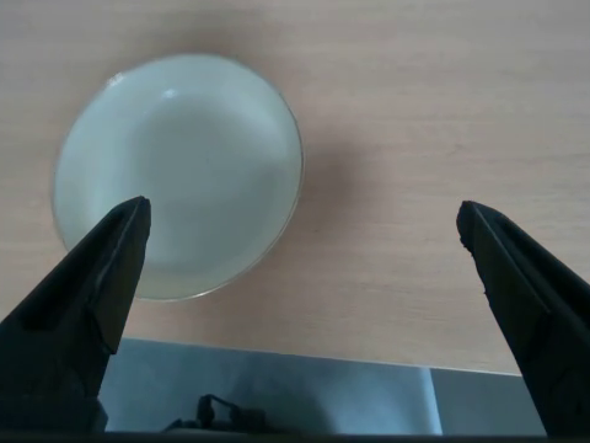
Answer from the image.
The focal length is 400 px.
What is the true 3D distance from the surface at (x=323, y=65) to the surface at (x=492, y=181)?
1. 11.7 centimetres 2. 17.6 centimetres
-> 1.
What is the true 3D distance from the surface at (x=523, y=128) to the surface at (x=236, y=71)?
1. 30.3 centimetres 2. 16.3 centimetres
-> 2.
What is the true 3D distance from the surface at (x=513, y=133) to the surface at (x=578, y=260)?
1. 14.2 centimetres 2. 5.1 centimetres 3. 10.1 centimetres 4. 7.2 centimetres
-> 4.
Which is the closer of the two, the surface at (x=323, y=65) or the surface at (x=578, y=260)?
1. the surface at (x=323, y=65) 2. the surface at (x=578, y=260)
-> 2.
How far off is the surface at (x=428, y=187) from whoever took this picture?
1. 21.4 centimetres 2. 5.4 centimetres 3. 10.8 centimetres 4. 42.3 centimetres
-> 1.
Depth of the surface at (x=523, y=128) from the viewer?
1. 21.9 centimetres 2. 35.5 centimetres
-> 1.
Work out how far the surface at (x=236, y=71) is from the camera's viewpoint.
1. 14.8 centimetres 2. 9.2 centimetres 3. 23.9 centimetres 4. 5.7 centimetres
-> 3.
